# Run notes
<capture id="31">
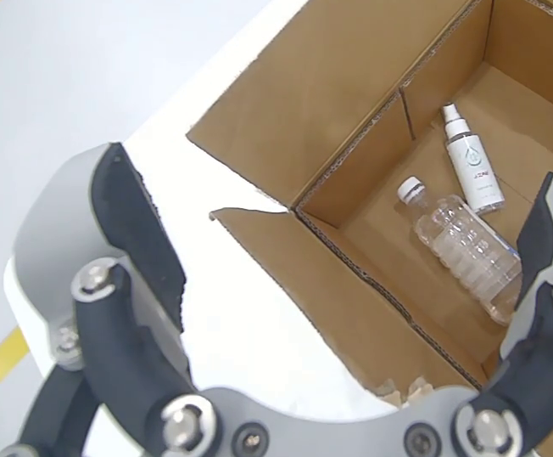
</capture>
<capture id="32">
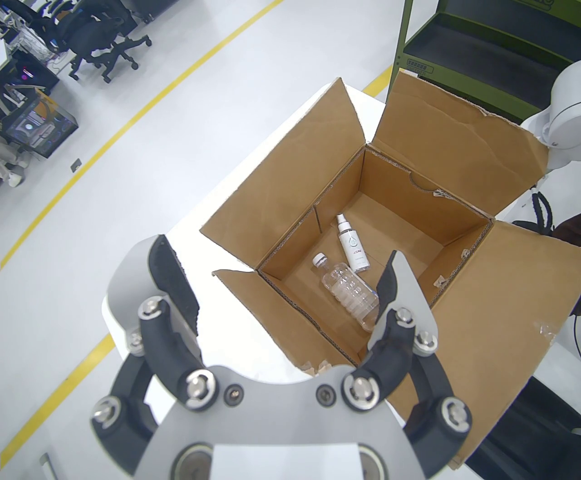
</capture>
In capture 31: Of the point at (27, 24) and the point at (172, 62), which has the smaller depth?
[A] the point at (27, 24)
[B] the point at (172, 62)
[B]
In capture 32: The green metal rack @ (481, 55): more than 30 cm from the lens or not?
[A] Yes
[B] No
[A]
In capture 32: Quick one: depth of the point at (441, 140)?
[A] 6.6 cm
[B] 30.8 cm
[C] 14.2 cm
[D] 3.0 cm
[B]
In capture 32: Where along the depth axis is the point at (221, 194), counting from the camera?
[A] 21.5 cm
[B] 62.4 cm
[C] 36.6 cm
[B]
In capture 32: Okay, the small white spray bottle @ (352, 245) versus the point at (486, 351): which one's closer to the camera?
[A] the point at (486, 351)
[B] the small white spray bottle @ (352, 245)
[A]
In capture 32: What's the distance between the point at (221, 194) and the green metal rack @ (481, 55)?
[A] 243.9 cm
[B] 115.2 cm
[B]
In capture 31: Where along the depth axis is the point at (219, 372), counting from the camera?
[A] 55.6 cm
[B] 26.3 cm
[A]
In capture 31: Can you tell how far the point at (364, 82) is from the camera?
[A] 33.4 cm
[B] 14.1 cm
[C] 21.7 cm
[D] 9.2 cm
[A]
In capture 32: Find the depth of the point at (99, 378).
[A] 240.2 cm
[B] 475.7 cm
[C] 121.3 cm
[C]
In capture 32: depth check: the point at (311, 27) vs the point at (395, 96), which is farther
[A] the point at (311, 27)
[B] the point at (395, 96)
[A]
